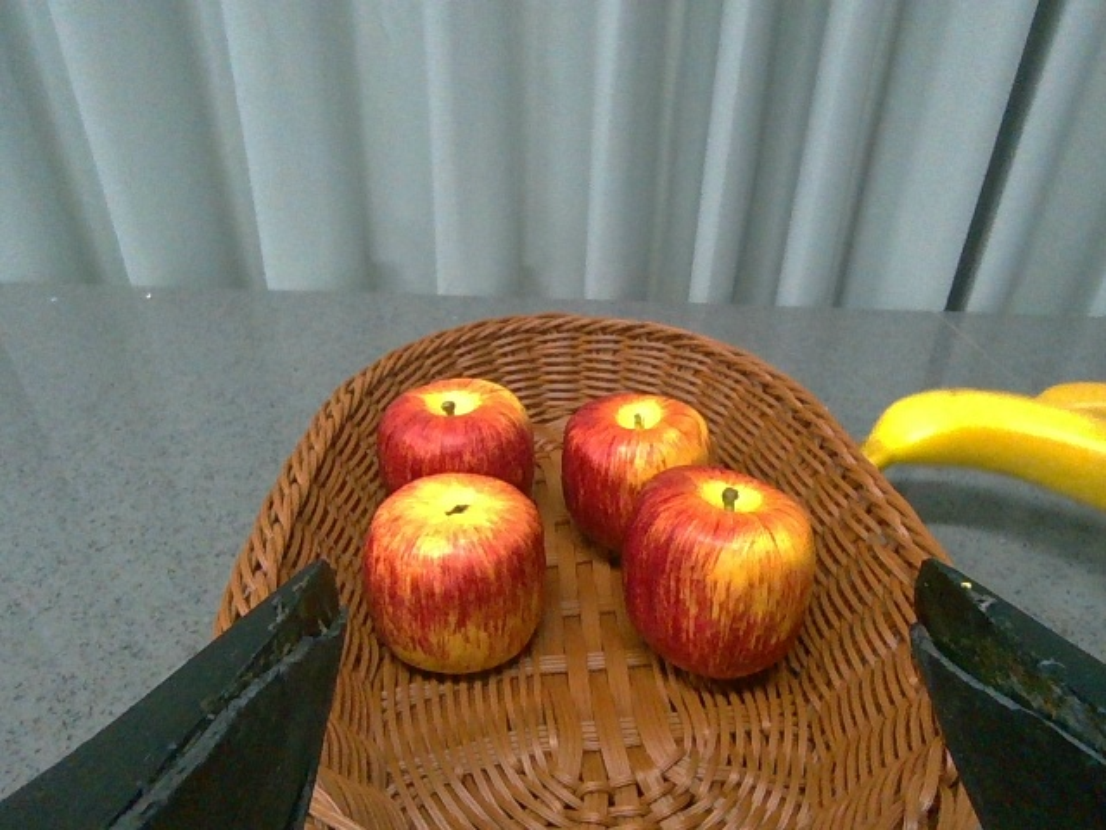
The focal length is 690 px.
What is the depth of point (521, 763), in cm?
22.7
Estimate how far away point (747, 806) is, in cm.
21.4
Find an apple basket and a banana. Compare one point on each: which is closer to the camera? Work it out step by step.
Apple basket: pixel (584, 734), depth ~ 23.7 cm
Banana: pixel (1008, 433), depth ~ 32.1 cm
Compare the depths: 23.7 < 32.1
Closer: apple basket
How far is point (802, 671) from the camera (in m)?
0.256
